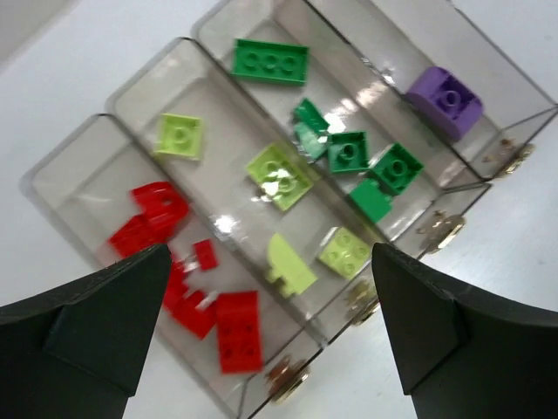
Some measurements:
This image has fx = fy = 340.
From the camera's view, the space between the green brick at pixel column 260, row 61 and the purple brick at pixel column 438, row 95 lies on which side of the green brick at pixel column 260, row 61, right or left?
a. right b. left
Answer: a. right
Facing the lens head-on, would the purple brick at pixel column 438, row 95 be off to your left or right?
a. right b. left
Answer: b. left
